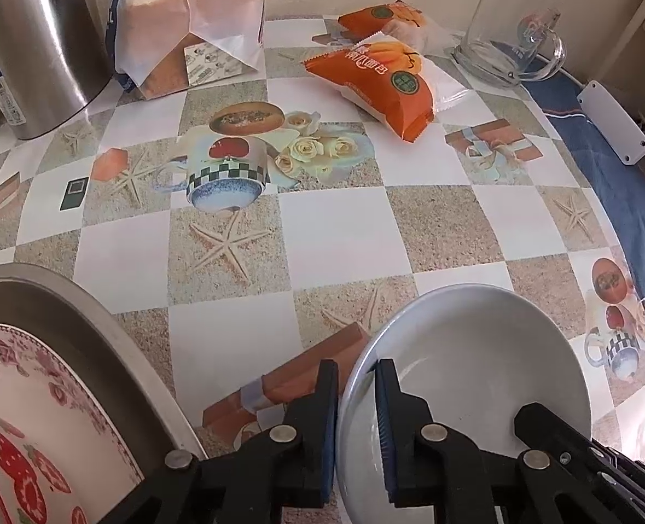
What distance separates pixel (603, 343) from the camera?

The camera is 0.171 m from pixel (603, 343).

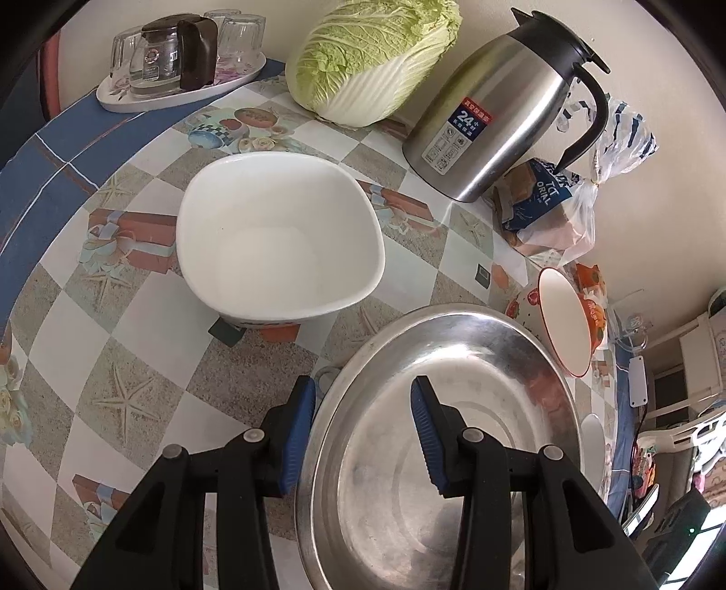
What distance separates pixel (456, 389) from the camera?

The camera is 0.181 m from pixel (456, 389).

